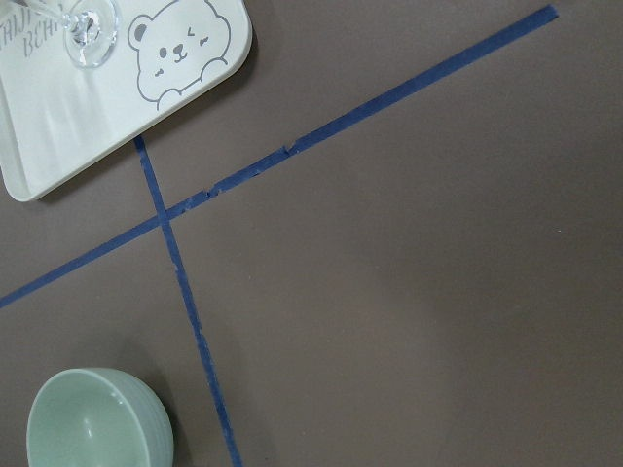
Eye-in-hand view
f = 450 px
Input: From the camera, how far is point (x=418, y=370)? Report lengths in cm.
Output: Its depth is about 30.1 centimetres.
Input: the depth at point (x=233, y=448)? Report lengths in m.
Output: I'd say 0.359 metres.
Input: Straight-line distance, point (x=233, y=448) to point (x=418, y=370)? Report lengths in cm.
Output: 16.6 centimetres or so.
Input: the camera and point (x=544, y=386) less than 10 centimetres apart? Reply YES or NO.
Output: NO.
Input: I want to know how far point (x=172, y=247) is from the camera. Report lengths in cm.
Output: Roughly 38.5 centimetres from the viewpoint.
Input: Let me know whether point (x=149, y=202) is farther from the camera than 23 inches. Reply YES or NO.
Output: NO.
